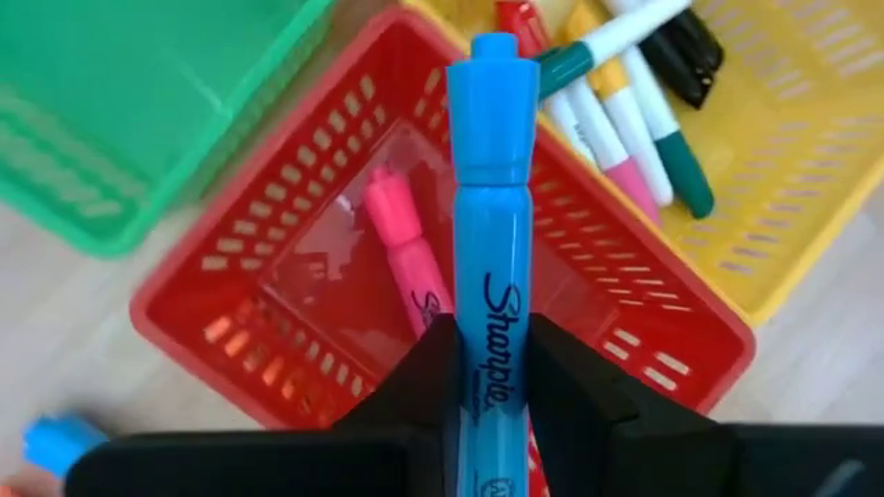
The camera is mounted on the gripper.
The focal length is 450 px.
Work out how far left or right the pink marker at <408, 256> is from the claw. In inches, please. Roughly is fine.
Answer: 1 in to the left or so.
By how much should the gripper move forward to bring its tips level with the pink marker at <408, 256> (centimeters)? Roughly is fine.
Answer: 6 cm.
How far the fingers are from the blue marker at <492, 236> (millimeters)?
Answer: I estimate 36 mm.
